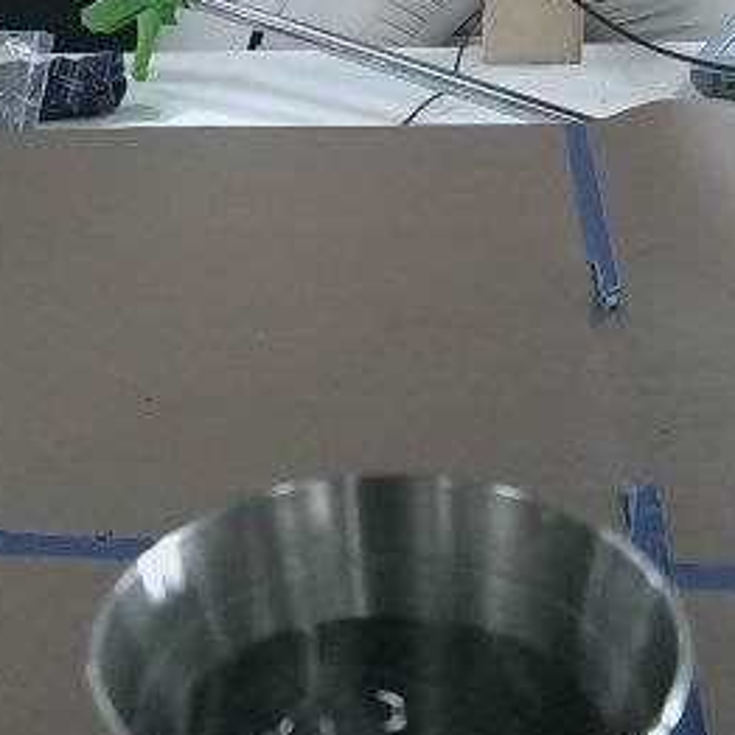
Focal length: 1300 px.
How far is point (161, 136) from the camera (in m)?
0.692
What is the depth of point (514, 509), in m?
0.122
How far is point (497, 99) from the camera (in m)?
0.971
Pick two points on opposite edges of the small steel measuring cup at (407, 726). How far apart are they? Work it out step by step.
Physical span: about 4.6 cm
Endpoints: (108, 726), (674, 726)
Span in pixels = 674 - 108 = 566 px
